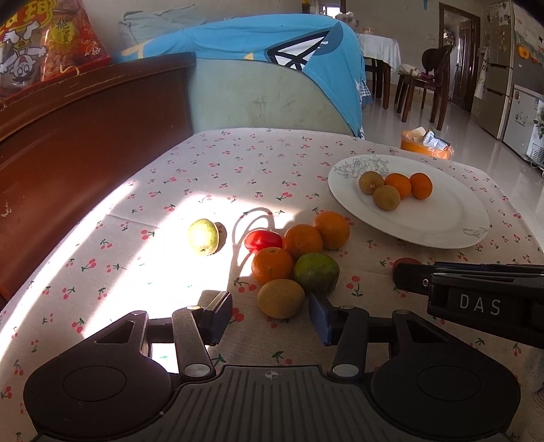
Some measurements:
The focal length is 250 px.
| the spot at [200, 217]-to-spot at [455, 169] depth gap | 9.7 centimeters |
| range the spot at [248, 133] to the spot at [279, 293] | 36.7 centimeters |
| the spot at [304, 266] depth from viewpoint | 16.9 centimeters |
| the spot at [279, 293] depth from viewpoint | 16.0 centimeters |
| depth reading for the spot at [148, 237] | 22.9 centimeters |
